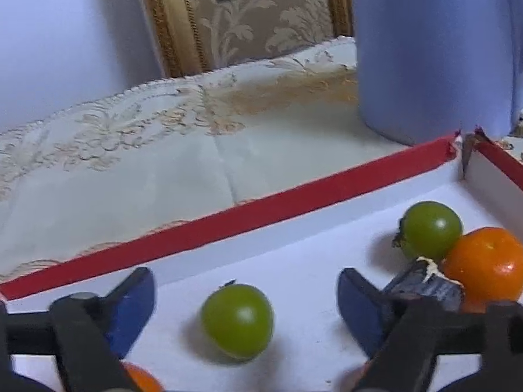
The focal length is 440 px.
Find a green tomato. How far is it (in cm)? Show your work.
Location: (237, 317)
Endpoints: (214, 342), (266, 298)
Size in pixels = sqrt((266 - 214)**2 + (342 - 298)**2) = 68 px
True size ~ 3.1 cm
Depth = focal length * true size / size in pixels = 440 * 3.1 / 68 = 20.1 cm
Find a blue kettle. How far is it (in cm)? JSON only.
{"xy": [448, 53], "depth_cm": 26.9}
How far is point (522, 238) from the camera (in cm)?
21.1
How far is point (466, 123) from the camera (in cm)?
29.1
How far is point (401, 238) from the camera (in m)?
0.213
